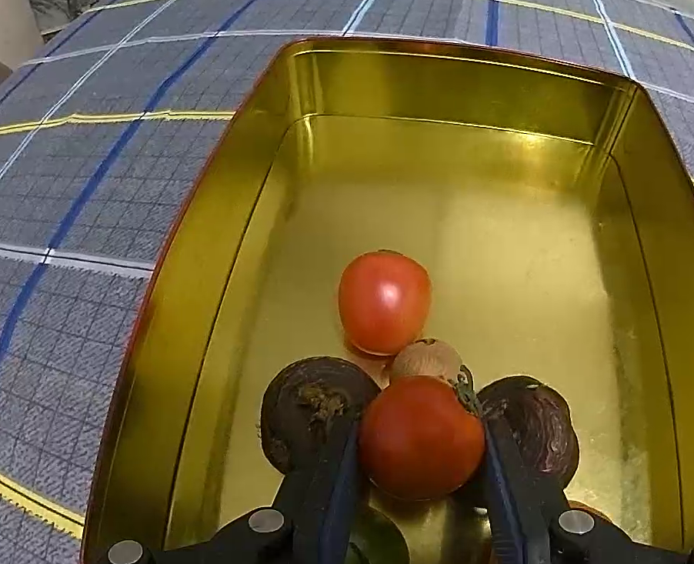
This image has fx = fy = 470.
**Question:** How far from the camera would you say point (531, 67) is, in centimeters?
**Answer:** 19.5 cm

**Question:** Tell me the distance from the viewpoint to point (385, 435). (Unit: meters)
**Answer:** 0.103 m

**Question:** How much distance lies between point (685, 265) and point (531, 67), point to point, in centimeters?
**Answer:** 11.7 cm

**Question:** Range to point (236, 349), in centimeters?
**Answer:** 16.9 cm

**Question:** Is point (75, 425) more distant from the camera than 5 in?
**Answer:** Yes

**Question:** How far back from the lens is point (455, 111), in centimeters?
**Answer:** 22.6 cm

